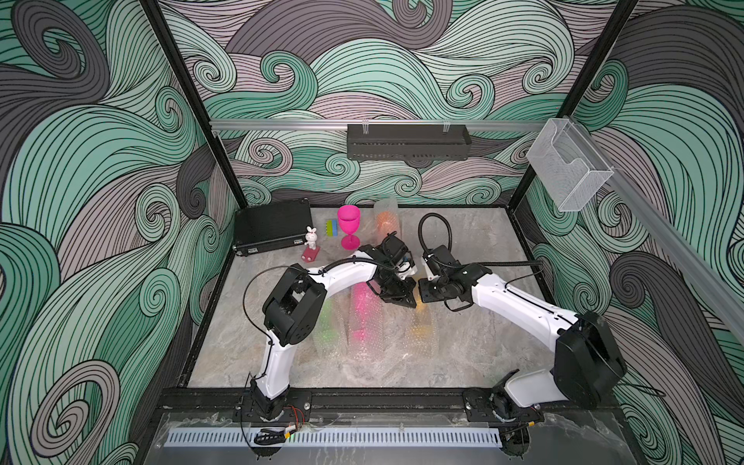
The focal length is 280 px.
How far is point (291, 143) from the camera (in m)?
1.045
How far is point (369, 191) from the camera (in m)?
1.210
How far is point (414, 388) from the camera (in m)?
0.785
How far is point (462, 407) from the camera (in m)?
0.754
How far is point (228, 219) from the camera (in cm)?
115.2
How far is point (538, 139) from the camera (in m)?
0.950
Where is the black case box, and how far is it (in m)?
(287, 223), 1.177 m
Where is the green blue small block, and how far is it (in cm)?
(331, 226), 114.5 cm
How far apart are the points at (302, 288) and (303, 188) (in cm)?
75.3
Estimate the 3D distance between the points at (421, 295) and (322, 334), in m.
0.295
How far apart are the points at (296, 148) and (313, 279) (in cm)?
68.4
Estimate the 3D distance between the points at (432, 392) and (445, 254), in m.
0.401
